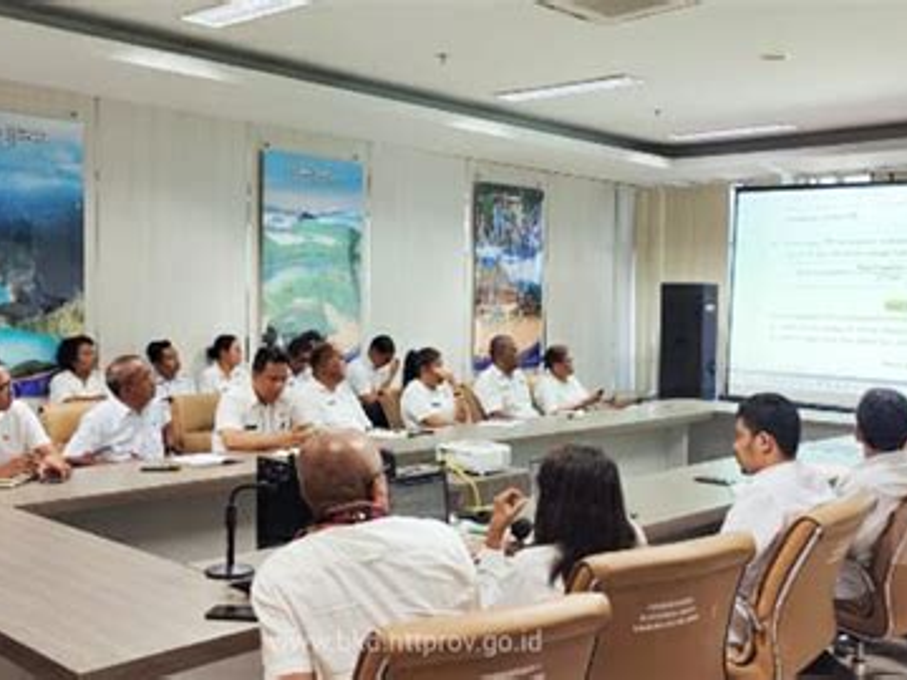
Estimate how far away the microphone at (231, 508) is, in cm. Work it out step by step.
Opposite edges: (245, 482), (227, 581)
Actual size parallel to the image plane ≈ 24.2 cm
Size in pixels = √((245 - 227)² + (581 - 482)²) = 101 px
Focal length ≈ 1020 px
Depth = focal length · actual size / size in pixels = 1020 · 24.2 / 101 = 244.4 cm
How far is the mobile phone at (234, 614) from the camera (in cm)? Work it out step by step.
Opposite edges: (205, 615), (256, 616)
Actual size parallel to the image plane ≈ 10.6 cm
Size in pixels = √((256 - 205)² + (616 - 615)²) = 51 px
Depth = focal length · actual size / size in pixels = 1020 · 10.6 / 51 = 212.0 cm
